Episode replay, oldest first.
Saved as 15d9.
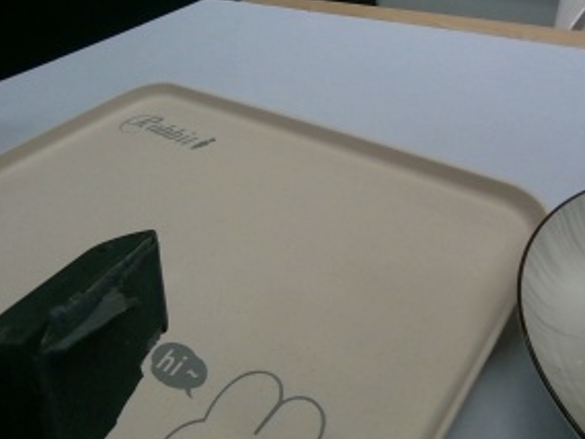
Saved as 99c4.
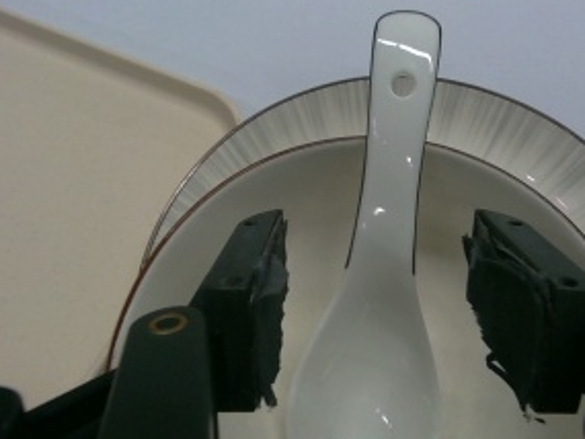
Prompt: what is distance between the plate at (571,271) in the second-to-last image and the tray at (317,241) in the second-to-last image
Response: 128 mm.

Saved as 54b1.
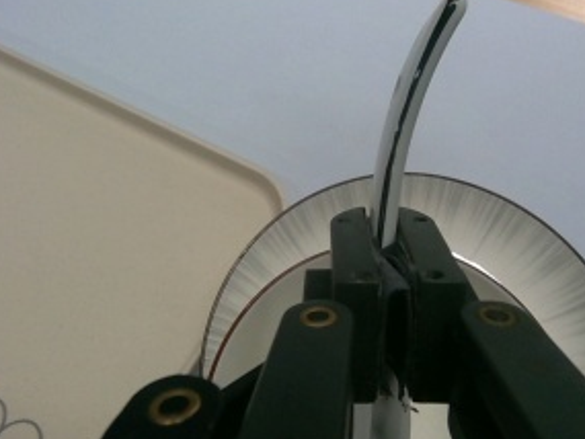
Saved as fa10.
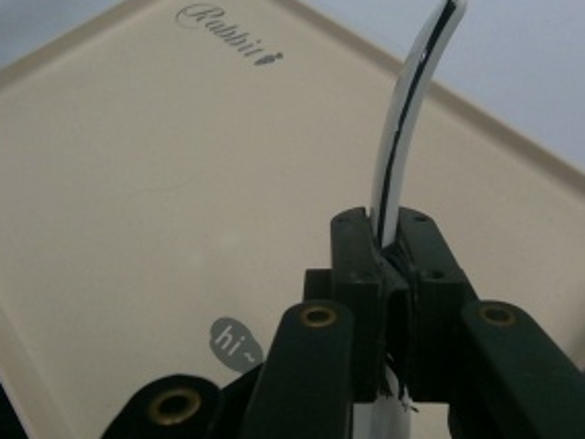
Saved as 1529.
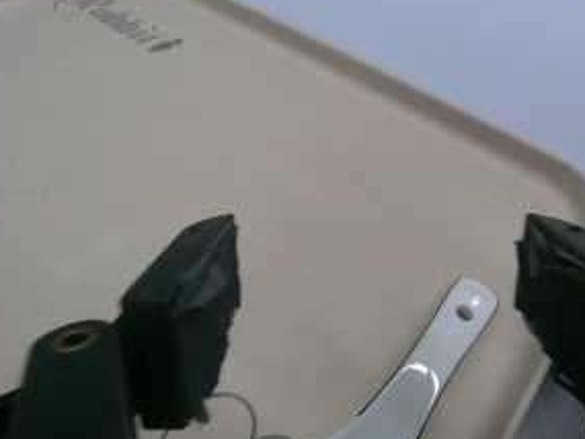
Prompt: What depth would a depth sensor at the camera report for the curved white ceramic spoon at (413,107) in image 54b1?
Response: 98 mm.

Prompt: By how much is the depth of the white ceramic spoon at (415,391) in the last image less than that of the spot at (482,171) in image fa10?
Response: 88 mm.

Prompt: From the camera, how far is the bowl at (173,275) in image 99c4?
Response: 111 mm.

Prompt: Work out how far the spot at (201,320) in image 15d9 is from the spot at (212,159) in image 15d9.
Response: 144 mm.

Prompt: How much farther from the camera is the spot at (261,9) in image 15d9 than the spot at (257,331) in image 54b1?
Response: 446 mm.

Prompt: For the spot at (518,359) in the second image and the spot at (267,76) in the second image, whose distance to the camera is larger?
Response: The spot at (267,76) in the second image.

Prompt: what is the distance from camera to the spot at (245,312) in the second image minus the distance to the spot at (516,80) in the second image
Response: -138 mm.

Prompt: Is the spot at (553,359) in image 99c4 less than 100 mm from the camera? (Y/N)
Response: Y.

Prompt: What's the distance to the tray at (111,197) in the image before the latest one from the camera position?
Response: 265 mm.

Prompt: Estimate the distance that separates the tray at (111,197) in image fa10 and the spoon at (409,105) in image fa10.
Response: 211 mm.

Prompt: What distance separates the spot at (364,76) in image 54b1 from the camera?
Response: 300 mm.

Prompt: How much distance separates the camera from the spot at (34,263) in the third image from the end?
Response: 251 mm.

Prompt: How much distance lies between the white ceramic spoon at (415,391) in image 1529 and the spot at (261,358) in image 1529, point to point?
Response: 54 mm.

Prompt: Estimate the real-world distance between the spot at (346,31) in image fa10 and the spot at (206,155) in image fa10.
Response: 123 mm.

